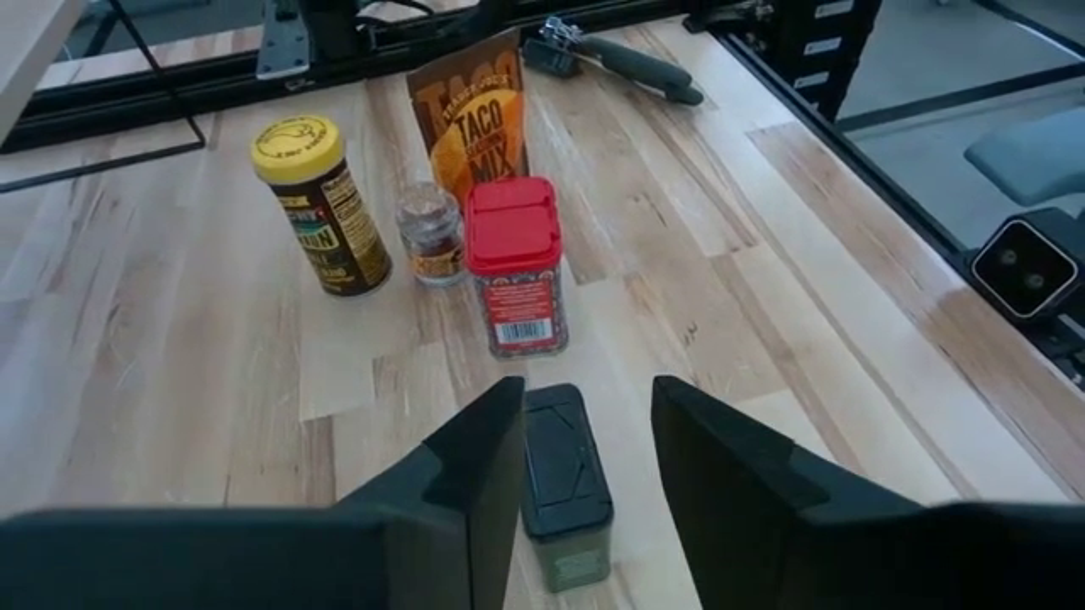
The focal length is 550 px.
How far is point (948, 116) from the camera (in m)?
1.722
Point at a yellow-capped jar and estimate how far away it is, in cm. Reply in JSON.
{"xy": [299, 153], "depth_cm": 28.6}
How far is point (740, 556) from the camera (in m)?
0.070
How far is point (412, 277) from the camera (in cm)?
37.3
